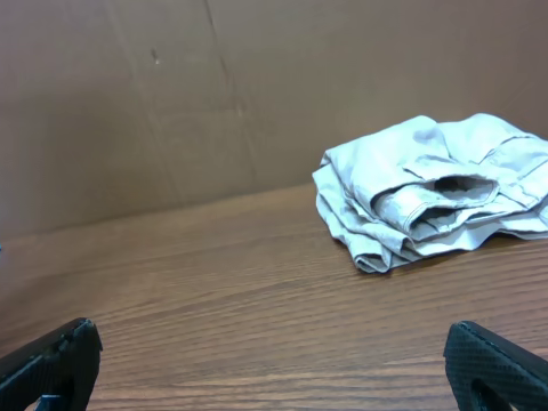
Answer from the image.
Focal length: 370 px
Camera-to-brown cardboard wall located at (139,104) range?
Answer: The brown cardboard wall located at (139,104) sits about 60.0 cm away.
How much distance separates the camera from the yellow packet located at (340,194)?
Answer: The camera can't see the yellow packet from here.
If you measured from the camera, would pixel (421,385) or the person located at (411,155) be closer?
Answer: I can't answer that: there isn't a person in the photo.
